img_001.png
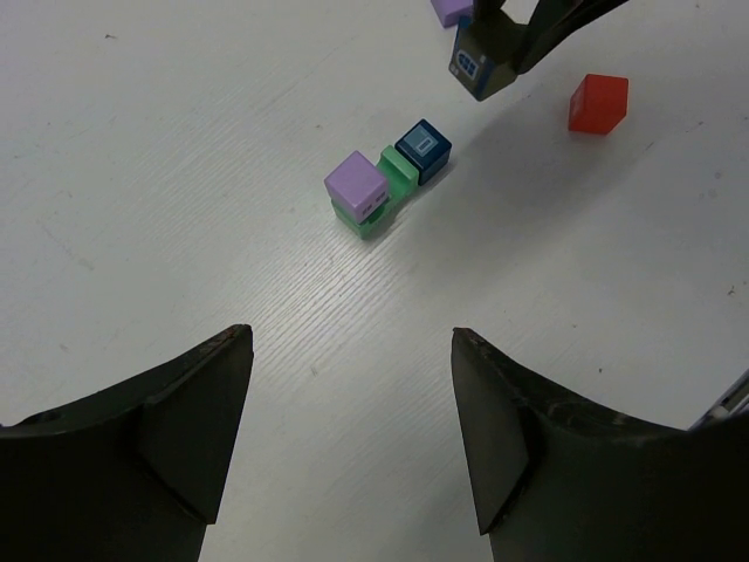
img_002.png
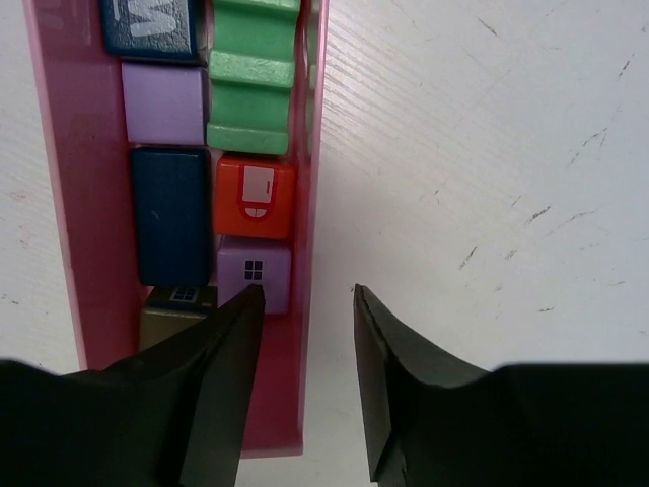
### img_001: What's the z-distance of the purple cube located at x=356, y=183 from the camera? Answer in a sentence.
I'd estimate 28.7cm.

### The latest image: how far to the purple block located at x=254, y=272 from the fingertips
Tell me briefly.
Estimated at 2.8cm.

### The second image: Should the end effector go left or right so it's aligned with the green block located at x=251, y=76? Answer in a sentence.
It's left for the green block located at x=251, y=76.

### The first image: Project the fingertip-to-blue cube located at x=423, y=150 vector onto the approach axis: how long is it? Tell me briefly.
Around 19.4cm to go.

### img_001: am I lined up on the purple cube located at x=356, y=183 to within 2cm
No

